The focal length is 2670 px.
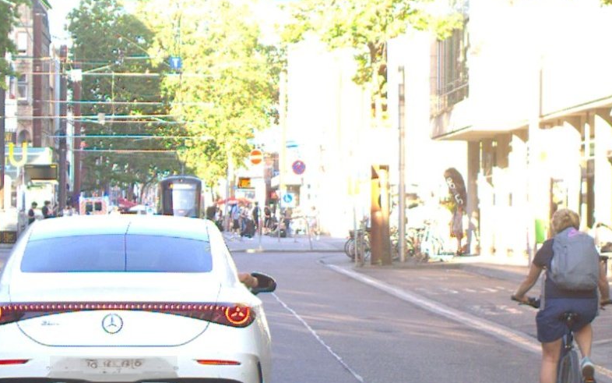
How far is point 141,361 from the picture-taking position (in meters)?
14.5

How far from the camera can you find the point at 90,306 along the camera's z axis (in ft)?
47.9

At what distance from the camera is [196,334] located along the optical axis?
1459 centimetres

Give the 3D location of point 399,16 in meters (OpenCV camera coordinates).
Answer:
(2.64, -4.91, 75.64)

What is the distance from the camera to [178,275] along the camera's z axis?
14901 millimetres

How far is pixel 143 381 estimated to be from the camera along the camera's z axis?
14503mm

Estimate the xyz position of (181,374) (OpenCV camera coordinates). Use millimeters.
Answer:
(-676, 987, 14473)

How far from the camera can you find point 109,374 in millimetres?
14513

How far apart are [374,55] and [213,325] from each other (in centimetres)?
6094

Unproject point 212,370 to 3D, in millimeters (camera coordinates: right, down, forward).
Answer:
(-502, 958, 14371)

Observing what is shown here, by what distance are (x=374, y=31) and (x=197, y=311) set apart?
5875 cm

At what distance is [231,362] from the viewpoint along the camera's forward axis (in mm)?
14598

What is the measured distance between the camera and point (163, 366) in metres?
14.5

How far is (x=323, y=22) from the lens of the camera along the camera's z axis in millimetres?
74745
